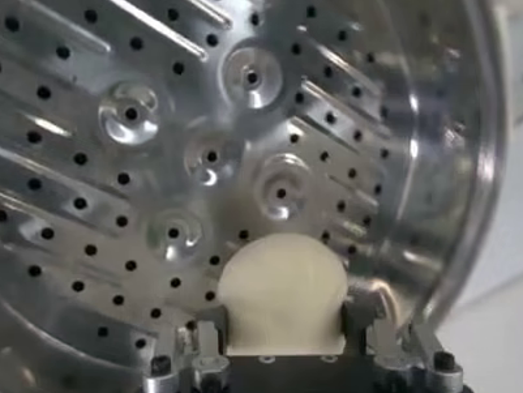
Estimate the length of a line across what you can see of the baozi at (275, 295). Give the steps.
Real size ≈ 6.6 cm
Edges: (217, 295), (346, 295)
Apparent size = 346 - 217 = 129 px
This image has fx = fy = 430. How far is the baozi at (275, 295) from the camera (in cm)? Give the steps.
Depth = focal length * real size / apparent size = 430 * 6.6 / 129 = 22.0 cm
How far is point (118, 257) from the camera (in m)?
0.257
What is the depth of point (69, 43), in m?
0.219
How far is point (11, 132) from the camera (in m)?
0.220
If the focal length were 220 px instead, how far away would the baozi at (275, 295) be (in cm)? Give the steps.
Depth = focal length * real size / apparent size = 220 * 6.6 / 129 = 11.3 cm
